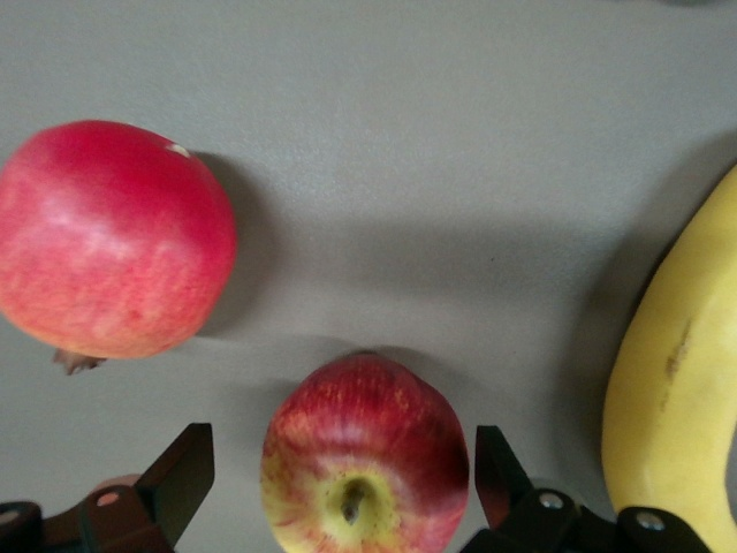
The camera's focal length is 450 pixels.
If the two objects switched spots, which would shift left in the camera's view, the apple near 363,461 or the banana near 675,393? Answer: The banana
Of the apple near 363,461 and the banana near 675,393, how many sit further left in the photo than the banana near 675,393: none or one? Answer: One
